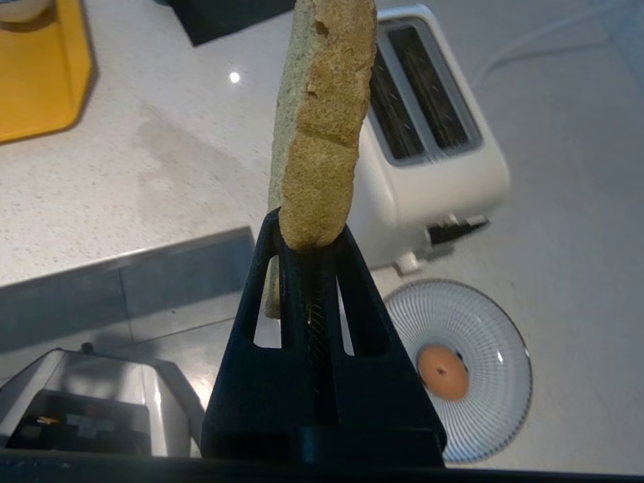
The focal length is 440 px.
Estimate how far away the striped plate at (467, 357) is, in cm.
43.5
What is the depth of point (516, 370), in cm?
45.8
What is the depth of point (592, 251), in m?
0.529
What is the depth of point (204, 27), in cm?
58.7
